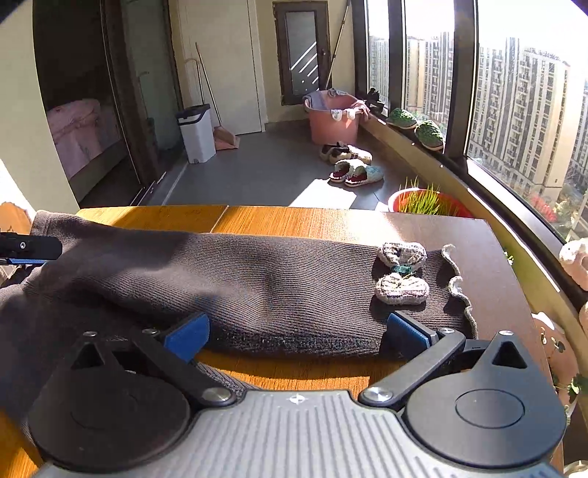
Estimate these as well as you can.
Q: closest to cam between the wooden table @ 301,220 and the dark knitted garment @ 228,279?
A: The dark knitted garment
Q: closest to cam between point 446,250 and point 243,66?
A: Point 446,250
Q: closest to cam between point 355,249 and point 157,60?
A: Point 355,249
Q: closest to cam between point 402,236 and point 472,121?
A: Point 402,236
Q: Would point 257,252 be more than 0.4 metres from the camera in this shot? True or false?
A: False
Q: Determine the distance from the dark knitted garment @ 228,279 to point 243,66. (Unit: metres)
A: 2.150 metres
